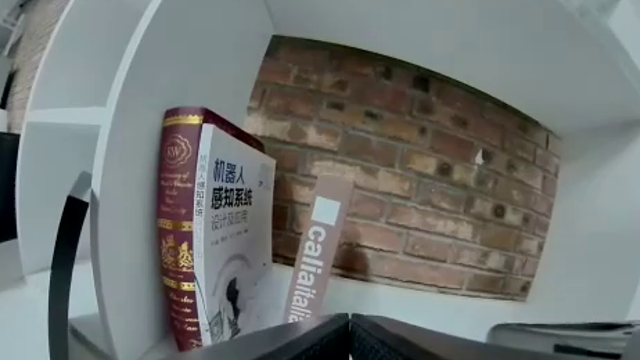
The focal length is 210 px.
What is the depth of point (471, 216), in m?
0.442
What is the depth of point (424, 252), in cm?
44.4
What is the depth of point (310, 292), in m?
0.172
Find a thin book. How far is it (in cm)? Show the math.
Pixel: (313, 258)
Edges: (300, 246), (334, 254)
Span in pixels = √((334 − 300)² + (254 − 246)²) = 35 px
Real span ≈ 2.9 cm
Depth = focal length × real span ÷ span in pixels = 210 × 2.9 ÷ 35 = 17.4 cm
